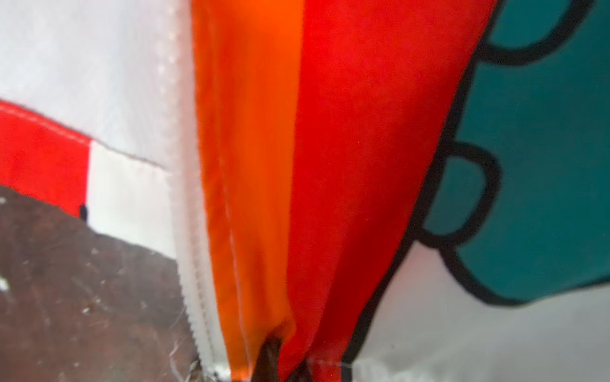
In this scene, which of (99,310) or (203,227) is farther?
(99,310)

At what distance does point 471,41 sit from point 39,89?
9.3cm

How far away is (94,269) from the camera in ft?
0.304

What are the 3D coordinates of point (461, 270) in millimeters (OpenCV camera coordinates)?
(40, 19, 87)

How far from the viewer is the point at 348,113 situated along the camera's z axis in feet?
0.233

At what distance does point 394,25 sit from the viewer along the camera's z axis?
6.5 centimetres

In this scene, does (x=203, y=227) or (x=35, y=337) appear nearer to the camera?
(x=203, y=227)

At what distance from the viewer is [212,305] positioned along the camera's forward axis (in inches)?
3.28

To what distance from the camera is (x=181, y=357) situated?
4.09 inches

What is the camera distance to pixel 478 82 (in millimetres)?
69

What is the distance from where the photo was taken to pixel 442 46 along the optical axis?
0.066 meters

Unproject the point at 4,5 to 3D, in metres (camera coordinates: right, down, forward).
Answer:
(-0.060, -0.035, 0.057)

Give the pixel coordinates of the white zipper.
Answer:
(190, 232)

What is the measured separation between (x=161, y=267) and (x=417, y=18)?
0.287 feet

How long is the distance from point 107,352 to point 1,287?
1.56 inches

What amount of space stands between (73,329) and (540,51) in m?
0.146

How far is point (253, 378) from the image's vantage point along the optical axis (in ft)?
0.257

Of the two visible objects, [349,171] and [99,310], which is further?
[99,310]
